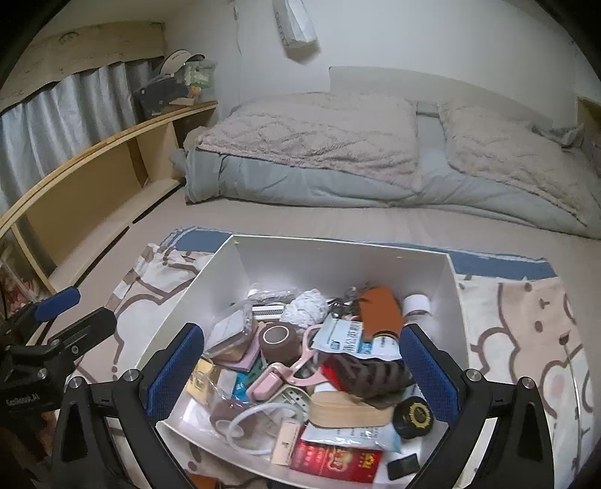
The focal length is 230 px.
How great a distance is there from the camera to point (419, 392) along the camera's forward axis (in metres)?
0.204

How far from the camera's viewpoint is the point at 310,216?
1.959 feet

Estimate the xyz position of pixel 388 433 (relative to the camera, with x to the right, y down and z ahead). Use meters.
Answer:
(0.083, 0.169, 0.166)

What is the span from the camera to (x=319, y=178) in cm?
61.5

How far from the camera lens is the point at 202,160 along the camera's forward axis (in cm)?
63.3

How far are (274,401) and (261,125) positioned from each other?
706mm

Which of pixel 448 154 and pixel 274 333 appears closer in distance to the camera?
pixel 274 333

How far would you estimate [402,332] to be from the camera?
10.5cm

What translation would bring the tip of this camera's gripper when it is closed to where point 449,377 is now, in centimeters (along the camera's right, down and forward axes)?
(5.2, 0.6, -6.7)

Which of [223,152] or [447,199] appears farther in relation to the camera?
[223,152]

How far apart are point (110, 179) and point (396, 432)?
1.159 m

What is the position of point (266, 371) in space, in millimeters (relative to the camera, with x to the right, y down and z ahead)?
(-37, 115, 214)

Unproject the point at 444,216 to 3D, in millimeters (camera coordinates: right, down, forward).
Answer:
(395, -118, 548)

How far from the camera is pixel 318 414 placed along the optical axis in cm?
18.5

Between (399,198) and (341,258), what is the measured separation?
15.18 inches

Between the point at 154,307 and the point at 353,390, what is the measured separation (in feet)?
1.246

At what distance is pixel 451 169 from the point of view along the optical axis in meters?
0.540

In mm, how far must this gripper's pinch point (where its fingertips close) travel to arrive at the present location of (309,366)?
139

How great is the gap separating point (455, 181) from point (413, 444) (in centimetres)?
64.1

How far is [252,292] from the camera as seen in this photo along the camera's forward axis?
39.2 cm

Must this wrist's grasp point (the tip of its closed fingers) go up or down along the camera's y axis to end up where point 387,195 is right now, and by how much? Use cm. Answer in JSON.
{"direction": "up", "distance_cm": 20.9}

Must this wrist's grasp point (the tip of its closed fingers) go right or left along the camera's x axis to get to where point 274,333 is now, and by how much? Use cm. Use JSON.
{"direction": "left", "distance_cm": 3.2}

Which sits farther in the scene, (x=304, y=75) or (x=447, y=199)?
(x=304, y=75)

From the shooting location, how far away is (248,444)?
18.2 cm

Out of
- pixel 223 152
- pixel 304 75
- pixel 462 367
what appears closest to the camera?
pixel 462 367

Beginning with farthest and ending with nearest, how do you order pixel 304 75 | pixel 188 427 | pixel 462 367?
pixel 304 75, pixel 188 427, pixel 462 367

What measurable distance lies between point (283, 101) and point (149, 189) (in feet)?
2.210
